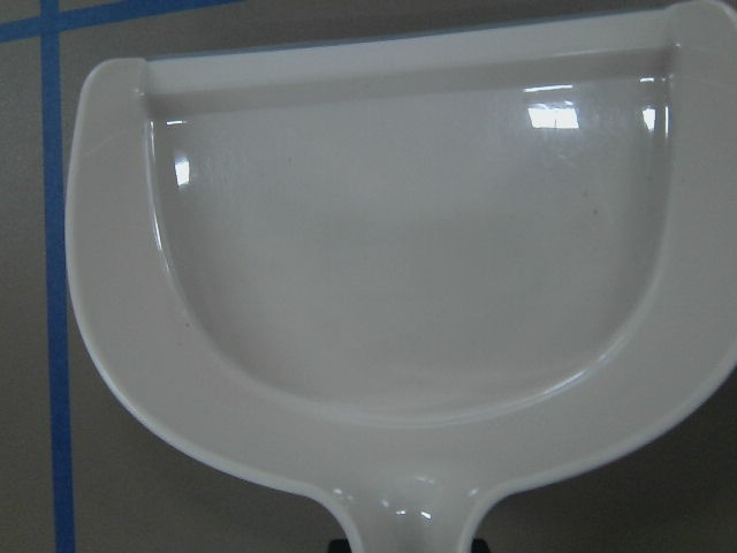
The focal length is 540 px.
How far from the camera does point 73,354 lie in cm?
25.1

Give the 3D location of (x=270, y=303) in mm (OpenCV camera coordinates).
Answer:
(-43, 10, 230)

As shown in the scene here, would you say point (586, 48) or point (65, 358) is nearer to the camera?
point (586, 48)

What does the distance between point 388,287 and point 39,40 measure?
0.214 m

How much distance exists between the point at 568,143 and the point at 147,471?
23.3 cm

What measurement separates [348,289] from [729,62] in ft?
0.561

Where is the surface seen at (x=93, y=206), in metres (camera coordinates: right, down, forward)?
(-0.116, -0.031, 0.225)

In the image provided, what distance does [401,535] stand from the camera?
16.0 cm

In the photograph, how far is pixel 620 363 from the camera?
0.201 metres

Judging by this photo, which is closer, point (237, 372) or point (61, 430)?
point (237, 372)

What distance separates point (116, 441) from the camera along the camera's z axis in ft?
0.805

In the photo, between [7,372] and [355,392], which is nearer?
[355,392]

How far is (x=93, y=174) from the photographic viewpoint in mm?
229

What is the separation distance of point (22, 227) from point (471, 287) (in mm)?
216

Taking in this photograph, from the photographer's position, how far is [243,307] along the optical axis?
232mm

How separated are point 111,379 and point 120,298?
0.039m

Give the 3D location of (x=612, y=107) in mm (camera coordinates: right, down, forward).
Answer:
(100, -71, 221)

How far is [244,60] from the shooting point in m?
0.229

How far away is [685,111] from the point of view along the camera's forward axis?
21.3 centimetres

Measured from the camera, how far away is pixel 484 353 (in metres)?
0.218

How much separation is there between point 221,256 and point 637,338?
17.3cm
